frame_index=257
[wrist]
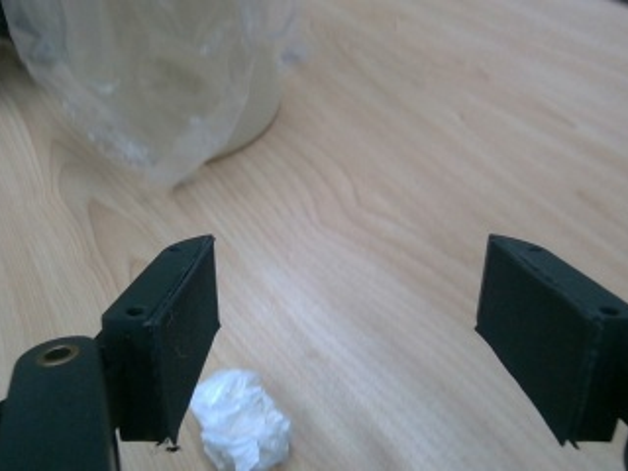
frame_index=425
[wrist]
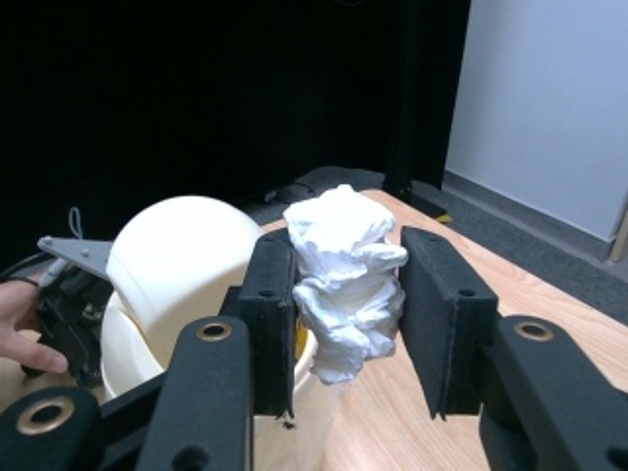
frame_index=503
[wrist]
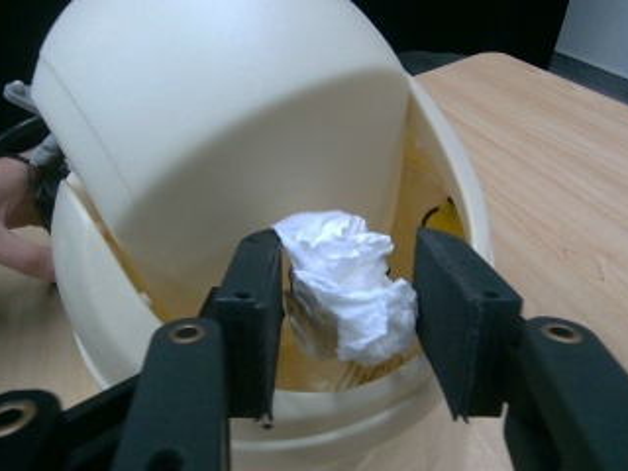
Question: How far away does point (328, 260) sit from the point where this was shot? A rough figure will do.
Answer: Roughly 9 cm.

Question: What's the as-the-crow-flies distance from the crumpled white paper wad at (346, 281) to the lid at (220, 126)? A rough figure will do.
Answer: Roughly 4 cm.

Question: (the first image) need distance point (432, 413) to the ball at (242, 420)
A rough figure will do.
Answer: Roughly 8 cm.

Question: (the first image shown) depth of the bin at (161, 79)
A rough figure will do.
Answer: Roughly 21 cm.

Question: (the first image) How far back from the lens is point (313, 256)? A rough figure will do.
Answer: Roughly 22 cm.

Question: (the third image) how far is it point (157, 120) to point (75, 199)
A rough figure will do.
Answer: Roughly 3 cm.

